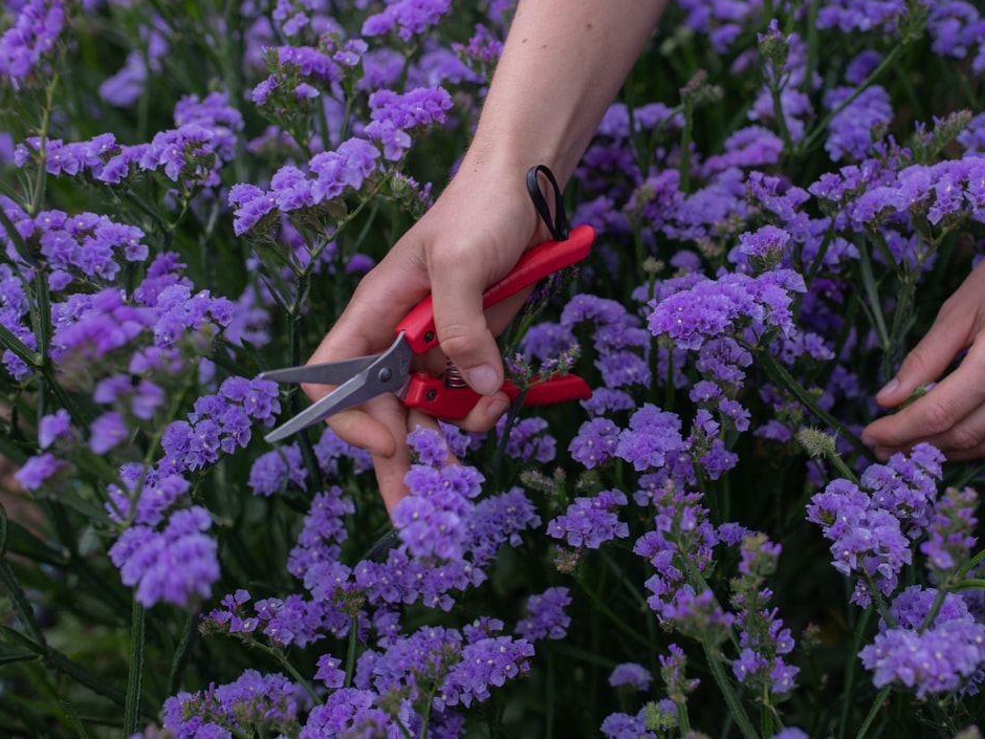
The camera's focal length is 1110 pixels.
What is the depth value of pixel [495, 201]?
I'd say 517 mm.
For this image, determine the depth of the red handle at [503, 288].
Roughly 534 mm from the viewpoint.
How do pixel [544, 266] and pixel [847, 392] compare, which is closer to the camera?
Pixel [544, 266] is the nearer one.
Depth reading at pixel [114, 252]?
559 mm, roughly.
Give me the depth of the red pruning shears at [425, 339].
That's 523 mm.
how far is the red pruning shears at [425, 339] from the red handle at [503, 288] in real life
About 44 mm.
